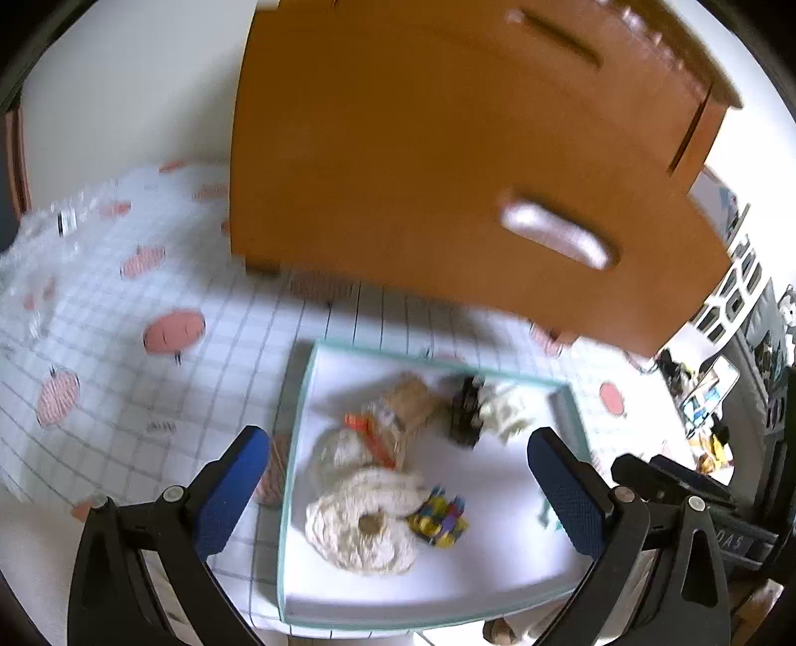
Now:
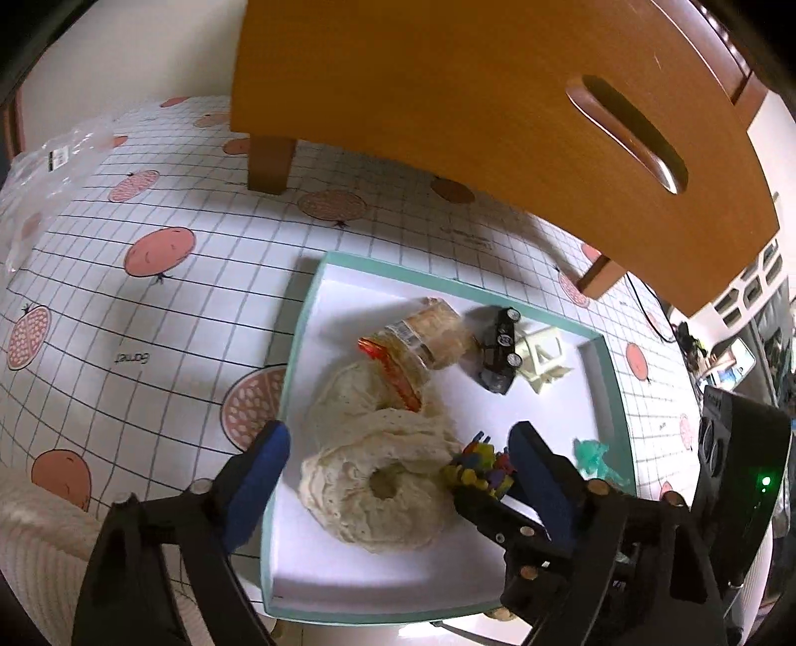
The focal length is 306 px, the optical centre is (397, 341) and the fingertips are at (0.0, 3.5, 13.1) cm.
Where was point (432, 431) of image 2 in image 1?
[405, 483]
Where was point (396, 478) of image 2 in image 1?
[379, 519]
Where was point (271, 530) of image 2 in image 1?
[284, 562]
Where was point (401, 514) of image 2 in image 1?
[384, 547]
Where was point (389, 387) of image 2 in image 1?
[370, 451]
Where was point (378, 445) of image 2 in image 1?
[364, 494]
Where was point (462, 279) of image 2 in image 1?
[436, 347]
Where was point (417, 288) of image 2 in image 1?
[395, 364]
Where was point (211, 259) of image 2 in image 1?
[220, 339]
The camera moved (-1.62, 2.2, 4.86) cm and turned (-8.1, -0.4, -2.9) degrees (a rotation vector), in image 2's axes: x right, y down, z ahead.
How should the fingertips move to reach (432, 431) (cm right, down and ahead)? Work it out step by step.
Same point in image 1: (405, 483)
Lens distortion: small
With the camera's turn undone = (405, 483) rotated by (8.1, 0.4, 2.9) degrees = (401, 434)
Shift in x = 401 - 432 = -31 px
Pixels from centre = 401 - 397 = 4 px
Depth = (focal length * move right - pixels from centre * move ahead) / shift = (306 * (-1.62) - 4 * 4.86) / (-31) = (-495.72 - 19.44) / (-31) = -515.16 / (-31) = 16.6 cm
Right of the camera ~ 2.0 cm
Down from the camera ~ 5.1 cm
Offset = (right, down, depth) - fingertips = (2.0, 5.1, 16.6) - (0.0, 3.5, 13.1) = (2.0, 1.6, 3.5) cm
Would the fingertips close on that exact spot? no
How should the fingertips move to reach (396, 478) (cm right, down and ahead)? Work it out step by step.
Same point in image 1: (379, 519)
Lens distortion: too large to triangulate
Estimated depth ~ 15.3 cm
Right of the camera ~ 0.0 cm
Down from the camera ~ 7.4 cm
Offset = (right, down, depth) - fingertips = (0.0, 7.4, 15.3) - (0.0, 3.5, 13.1) = (0.0, 3.9, 2.2) cm
Would the fingertips close on that exact spot? no
